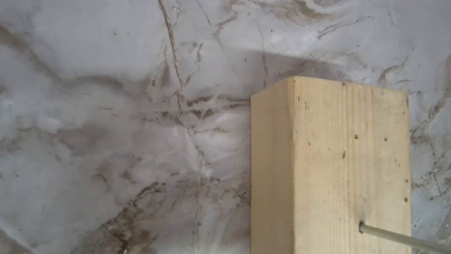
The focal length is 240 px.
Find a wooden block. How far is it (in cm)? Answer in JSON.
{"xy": [331, 130], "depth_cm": 12.3}
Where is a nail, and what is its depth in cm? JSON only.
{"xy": [368, 230], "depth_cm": 12.5}
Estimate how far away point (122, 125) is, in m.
0.131
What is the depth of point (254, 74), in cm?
15.4
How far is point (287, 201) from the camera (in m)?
0.119
